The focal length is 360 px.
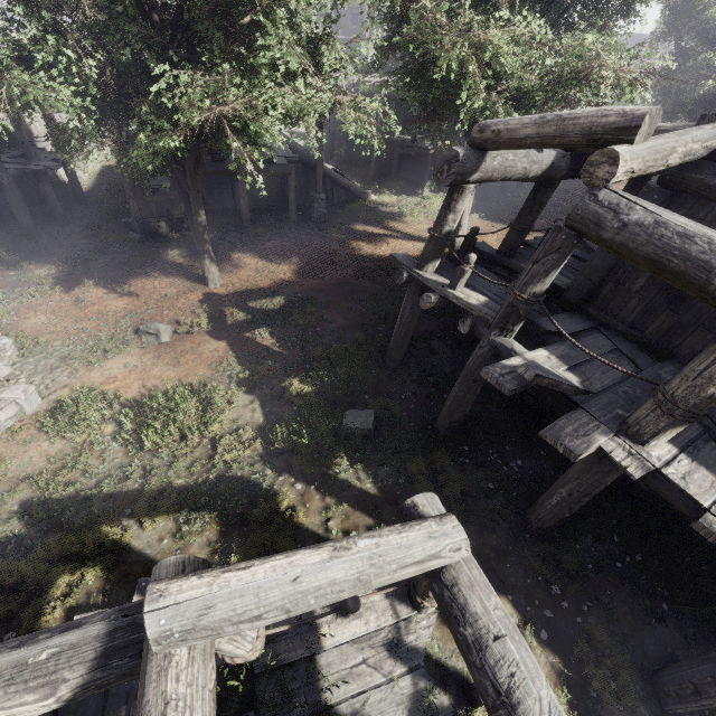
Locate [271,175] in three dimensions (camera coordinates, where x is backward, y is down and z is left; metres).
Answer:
(-16.12, -8.24, 3.91)

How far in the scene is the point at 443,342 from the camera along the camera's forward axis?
10305 mm

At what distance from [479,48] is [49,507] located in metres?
11.3

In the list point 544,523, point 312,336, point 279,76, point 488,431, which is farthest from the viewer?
point 312,336

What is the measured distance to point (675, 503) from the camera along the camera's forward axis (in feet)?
13.4

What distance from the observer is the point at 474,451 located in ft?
24.0

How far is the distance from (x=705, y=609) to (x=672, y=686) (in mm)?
1304

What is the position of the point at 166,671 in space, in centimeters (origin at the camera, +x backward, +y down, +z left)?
(-219, 192, 117)

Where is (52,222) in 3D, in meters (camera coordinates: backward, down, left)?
(-16.05, -6.09, 13.72)

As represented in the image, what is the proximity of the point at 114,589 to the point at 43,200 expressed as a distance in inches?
831

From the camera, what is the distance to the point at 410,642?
4.77 meters

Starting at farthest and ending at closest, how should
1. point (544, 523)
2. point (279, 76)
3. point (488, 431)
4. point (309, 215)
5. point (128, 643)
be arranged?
point (309, 215) → point (488, 431) → point (279, 76) → point (544, 523) → point (128, 643)

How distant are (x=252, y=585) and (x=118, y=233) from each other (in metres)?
17.7

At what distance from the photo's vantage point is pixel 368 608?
493cm

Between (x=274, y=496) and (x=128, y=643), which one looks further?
(x=274, y=496)

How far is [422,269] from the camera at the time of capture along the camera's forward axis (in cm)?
731

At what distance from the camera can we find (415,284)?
7566 mm

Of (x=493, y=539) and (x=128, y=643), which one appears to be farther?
(x=493, y=539)

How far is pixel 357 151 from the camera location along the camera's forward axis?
26844mm

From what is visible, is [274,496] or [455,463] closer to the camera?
[274,496]

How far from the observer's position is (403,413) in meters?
8.19

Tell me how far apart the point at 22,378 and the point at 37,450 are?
254 centimetres

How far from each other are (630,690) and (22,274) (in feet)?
60.3
